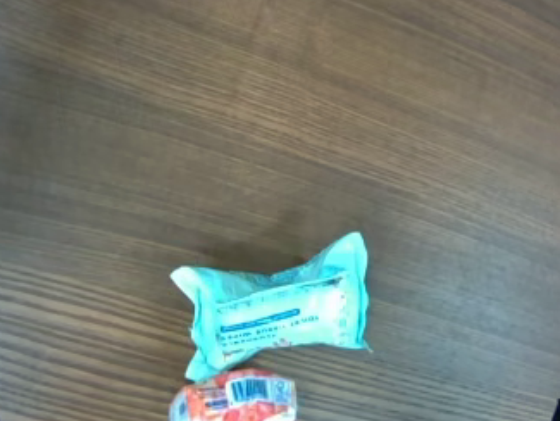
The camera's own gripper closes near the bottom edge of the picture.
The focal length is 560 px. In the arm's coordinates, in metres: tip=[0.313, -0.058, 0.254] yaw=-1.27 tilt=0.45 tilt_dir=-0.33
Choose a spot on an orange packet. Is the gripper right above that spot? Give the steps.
Orange packet: pixel (236, 408)
Where the gripper would land: (161, 233)
Gap right in the picture ≈ 0.038 m
Gap up in the picture ≈ -0.099 m
Picture right, in the arm's axes = (cos(yaw), sin(yaw)) = (cos(-1.27), sin(-1.27)) = (0.296, -0.955)
Picture up, in the arm's axes = (-sin(yaw), cos(yaw)) = (0.955, 0.296)
Move = gap right * picture right + gap up * picture up = 0.038 * (0.296, -0.955) + (-0.099) * (0.955, 0.296) = (-0.083, -0.066) m
Goal = tip + move = (0.313, -0.058) + (-0.083, -0.066) = (0.230, -0.124) m
Length of the move = sqrt((-0.083)^2 + (-0.066)^2) = 0.106 m
Lined up (within 0.02 m)? 0.106 >= 0.02, so no
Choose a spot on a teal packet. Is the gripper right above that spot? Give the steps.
Teal packet: pixel (298, 306)
Where the gripper would land: (161, 233)
Gap right in the picture ≈ 0.076 m
Gap up in the picture ≈ -0.040 m
Picture right, in the arm's axes = (cos(yaw), sin(yaw)) = (cos(-1.27), sin(-1.27)) = (0.296, -0.955)
Picture up, in the arm's axes = (-sin(yaw), cos(yaw)) = (0.955, 0.296)
Move = gap right * picture right + gap up * picture up = 0.076 * (0.296, -0.955) + (-0.040) * (0.955, 0.296) = (-0.016, -0.084) m
Goal = tip + move = (0.313, -0.058) + (-0.016, -0.084) = (0.297, -0.142) m
Length of the move = sqrt((-0.016)^2 + (-0.084)^2) = 0.086 m
Lined up (within 0.02 m)? 0.086 >= 0.02, so no
